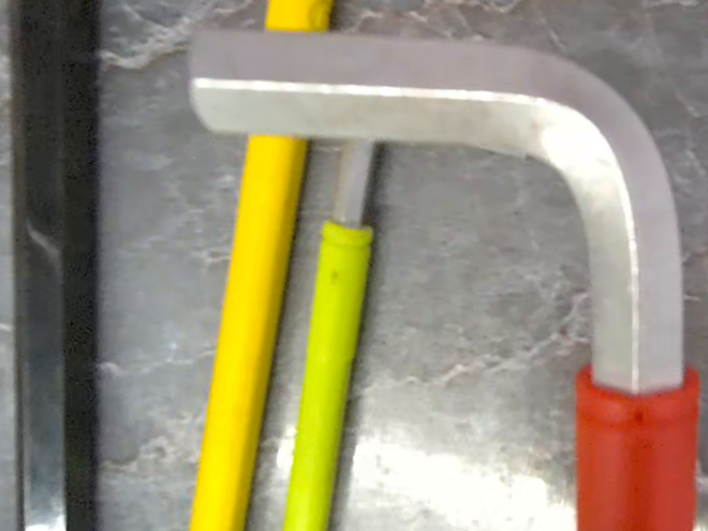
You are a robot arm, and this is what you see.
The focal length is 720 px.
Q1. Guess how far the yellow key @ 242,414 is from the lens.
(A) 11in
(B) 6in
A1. B

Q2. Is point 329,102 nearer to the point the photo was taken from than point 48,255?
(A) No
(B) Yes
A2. B

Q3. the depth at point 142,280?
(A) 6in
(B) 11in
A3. A

